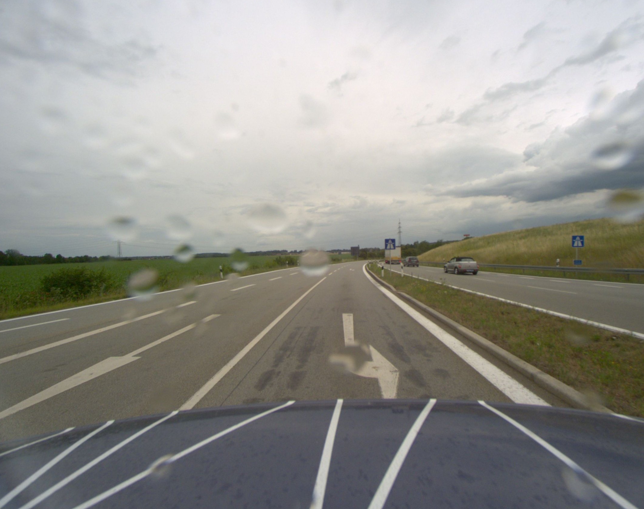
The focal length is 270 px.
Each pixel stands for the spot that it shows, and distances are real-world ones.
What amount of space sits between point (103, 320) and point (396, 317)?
819 centimetres

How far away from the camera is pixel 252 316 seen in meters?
7.87

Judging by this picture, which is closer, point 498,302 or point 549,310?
point 549,310

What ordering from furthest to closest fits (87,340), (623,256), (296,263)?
1. (296,263)
2. (623,256)
3. (87,340)

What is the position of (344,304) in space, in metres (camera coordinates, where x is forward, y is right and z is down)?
(9.35, 0.82, 1.73)

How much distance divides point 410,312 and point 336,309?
2.26m

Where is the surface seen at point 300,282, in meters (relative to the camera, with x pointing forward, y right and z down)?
(17.63, -1.28, 1.80)

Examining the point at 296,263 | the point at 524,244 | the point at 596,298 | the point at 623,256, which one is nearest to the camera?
the point at 596,298

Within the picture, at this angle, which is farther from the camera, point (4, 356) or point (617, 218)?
point (617, 218)

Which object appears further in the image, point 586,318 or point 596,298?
point 596,298

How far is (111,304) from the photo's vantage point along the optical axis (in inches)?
463

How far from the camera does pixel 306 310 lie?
852 cm

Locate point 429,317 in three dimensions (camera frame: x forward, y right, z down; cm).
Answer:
(672, 274, 158)

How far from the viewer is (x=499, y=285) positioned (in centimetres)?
1420

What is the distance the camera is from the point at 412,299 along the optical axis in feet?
32.0

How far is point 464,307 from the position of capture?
827 centimetres

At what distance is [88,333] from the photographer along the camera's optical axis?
6584 mm

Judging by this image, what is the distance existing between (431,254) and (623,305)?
51521mm

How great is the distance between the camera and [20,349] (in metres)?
5.61

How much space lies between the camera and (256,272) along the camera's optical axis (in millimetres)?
28607

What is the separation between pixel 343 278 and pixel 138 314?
1408 cm

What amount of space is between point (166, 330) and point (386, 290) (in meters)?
9.34

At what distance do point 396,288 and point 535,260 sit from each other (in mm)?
23146
